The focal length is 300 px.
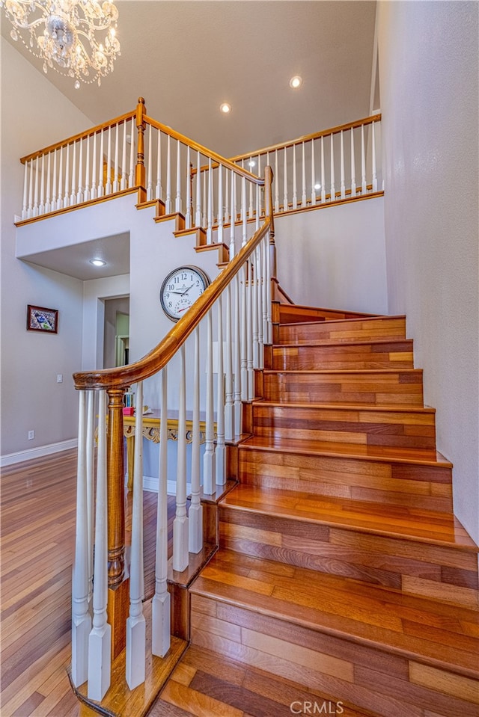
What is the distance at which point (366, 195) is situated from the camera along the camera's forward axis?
341 centimetres

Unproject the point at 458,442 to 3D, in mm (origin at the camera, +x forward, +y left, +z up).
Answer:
(1120, -822, -315)

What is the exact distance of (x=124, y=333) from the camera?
6402 millimetres

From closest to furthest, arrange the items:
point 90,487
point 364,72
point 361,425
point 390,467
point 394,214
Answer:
1. point 90,487
2. point 390,467
3. point 361,425
4. point 394,214
5. point 364,72

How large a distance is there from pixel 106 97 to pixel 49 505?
18.3 feet

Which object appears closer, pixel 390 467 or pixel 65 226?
pixel 390 467

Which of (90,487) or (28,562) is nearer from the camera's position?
(90,487)

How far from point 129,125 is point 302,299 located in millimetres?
3840

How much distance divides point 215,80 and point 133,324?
12.7 ft

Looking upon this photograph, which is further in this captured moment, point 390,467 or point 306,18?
point 306,18

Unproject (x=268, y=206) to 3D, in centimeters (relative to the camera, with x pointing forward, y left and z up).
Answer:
(260, -25, 132)

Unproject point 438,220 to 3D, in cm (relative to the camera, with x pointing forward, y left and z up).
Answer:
(131, -88, 61)

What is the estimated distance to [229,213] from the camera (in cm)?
416

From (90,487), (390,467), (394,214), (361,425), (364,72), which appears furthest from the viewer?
(364,72)

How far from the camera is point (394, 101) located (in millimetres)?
2260

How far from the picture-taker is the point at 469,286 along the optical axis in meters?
1.01

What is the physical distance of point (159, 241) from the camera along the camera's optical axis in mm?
2863

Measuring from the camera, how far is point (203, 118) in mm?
4844

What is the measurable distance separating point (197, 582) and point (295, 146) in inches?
178

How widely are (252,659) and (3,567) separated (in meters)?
1.54

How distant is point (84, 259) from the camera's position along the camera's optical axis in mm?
3762

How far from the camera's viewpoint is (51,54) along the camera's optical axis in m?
2.57

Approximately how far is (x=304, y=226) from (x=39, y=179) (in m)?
3.51
